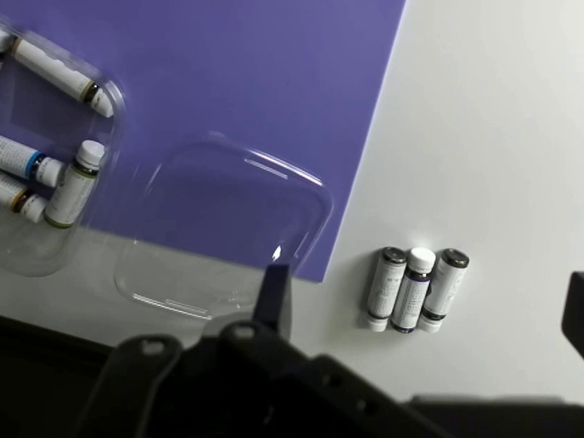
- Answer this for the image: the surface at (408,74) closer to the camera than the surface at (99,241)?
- Yes
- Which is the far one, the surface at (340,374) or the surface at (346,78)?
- The surface at (346,78) lies farther out.
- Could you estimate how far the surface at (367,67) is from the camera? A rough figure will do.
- Approximately 38 centimeters.
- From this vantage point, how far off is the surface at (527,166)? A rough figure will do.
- 40 centimeters from the camera.
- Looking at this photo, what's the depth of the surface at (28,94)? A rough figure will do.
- 41 centimeters.
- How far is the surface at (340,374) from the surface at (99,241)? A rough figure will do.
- It comes to 42 centimeters.
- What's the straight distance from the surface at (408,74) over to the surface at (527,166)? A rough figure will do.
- It comes to 12 centimeters.
